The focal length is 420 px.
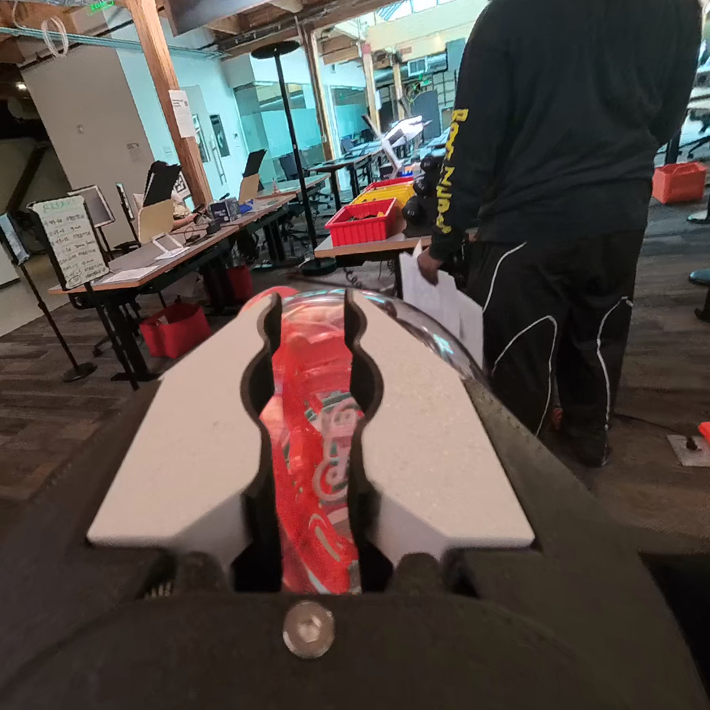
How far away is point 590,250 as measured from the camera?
3.727 feet

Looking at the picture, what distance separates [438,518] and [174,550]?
4.1 cm

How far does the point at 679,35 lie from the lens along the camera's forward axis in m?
0.949

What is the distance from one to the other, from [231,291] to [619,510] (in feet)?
10.424

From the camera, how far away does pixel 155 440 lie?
0.076 metres

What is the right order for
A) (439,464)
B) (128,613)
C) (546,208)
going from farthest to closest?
(546,208), (439,464), (128,613)

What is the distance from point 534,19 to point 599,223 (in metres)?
0.482

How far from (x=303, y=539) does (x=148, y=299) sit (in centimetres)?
480.4

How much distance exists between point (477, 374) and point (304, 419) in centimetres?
7.9

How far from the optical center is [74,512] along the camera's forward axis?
0.063m

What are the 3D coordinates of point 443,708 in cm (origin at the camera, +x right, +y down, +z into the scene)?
(0.9, 3.6, 4.6)

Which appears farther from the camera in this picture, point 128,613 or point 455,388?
point 455,388

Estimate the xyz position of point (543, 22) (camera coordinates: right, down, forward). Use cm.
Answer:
(38.4, -69.1, 88.7)

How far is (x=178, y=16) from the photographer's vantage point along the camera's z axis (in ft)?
12.498

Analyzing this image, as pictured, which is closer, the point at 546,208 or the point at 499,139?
the point at 499,139

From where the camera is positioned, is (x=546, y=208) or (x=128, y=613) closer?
(x=128, y=613)

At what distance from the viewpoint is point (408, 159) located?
3.616m

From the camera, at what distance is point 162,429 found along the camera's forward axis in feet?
0.256

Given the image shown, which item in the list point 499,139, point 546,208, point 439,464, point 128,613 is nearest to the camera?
point 128,613

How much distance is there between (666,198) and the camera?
13.457ft

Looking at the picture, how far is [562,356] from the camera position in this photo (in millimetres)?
1427

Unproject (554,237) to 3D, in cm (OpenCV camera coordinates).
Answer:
(49.9, -30.4, 111.7)

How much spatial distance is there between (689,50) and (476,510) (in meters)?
1.341
